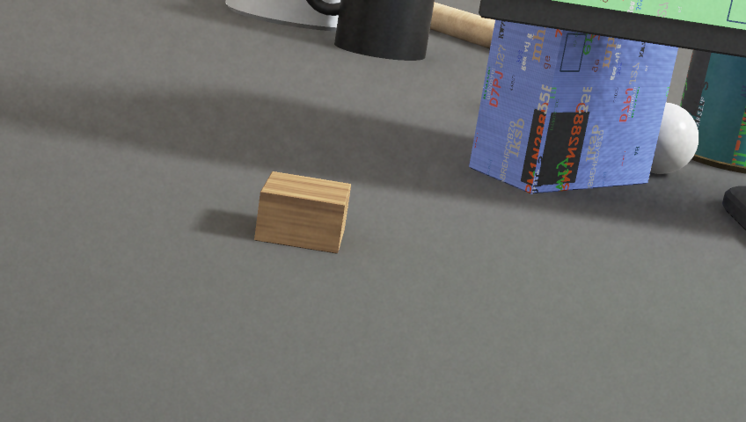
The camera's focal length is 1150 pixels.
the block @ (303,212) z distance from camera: 16.9 in
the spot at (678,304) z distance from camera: 17.2 in
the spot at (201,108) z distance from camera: 24.9 in
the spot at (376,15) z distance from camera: 34.6 in
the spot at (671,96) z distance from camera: 36.2 in
